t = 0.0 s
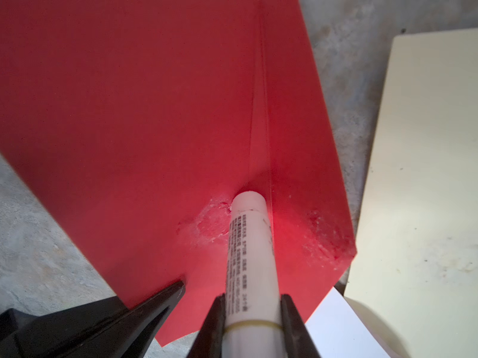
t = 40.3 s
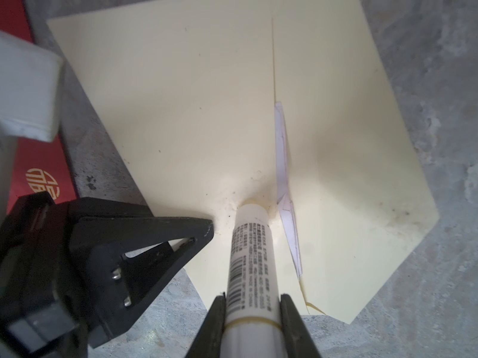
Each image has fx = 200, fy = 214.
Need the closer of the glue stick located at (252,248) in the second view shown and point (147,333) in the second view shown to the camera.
glue stick located at (252,248) in the second view shown

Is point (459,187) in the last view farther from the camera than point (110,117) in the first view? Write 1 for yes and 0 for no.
1

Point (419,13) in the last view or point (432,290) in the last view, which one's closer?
point (419,13) in the last view

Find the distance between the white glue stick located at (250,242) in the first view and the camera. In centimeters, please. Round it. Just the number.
10

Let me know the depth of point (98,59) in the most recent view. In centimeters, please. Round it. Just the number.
9

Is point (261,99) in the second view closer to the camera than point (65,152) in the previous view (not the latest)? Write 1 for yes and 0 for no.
0

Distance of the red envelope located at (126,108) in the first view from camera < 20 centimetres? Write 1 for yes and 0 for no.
1

